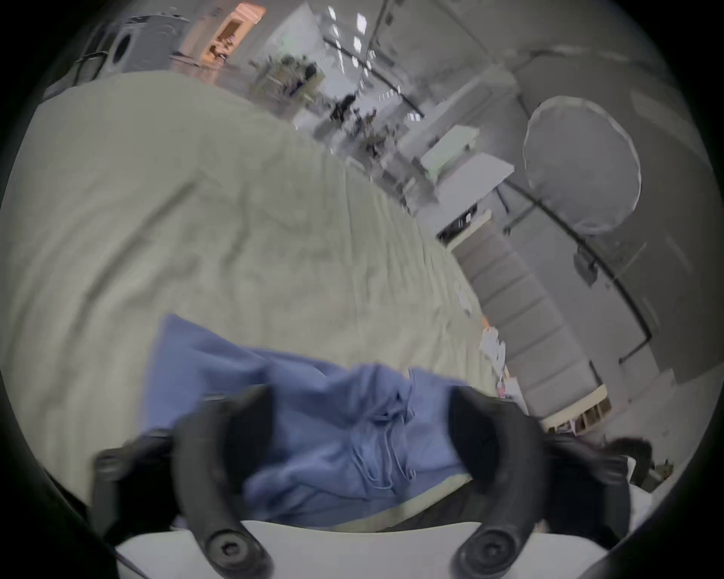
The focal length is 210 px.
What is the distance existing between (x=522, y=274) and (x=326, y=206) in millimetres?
974

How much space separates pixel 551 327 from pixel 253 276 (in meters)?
1.06

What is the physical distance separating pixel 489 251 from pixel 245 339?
1245 mm

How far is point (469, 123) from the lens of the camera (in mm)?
4330

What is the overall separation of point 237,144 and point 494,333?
104.6cm

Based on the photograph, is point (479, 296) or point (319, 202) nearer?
point (319, 202)

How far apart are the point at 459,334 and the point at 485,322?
1.461 feet

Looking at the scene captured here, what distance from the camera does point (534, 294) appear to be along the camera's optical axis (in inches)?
31.25

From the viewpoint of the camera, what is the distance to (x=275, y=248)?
268mm

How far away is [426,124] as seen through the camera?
4.42 m

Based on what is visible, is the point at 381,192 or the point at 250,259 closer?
the point at 250,259

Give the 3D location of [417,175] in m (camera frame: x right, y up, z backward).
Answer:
(0.892, 1.869, -3.116)

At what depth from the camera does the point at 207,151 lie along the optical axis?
0.873 feet

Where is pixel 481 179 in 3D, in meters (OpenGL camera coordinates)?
(1.724, 1.599, -2.537)

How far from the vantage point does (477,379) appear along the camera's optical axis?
1.644ft

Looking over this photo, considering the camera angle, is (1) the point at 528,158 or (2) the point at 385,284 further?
(1) the point at 528,158

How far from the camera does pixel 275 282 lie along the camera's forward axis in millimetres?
237

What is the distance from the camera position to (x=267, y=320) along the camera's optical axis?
0.20 m

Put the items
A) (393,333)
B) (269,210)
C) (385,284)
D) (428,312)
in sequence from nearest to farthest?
(269,210) < (393,333) < (385,284) < (428,312)

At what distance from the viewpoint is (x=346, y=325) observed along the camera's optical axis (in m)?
0.28

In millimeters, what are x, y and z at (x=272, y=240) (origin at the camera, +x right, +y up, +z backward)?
(-123, 68, -271)

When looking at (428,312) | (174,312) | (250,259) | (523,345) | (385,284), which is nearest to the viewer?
(174,312)

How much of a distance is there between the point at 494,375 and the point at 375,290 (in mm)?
590
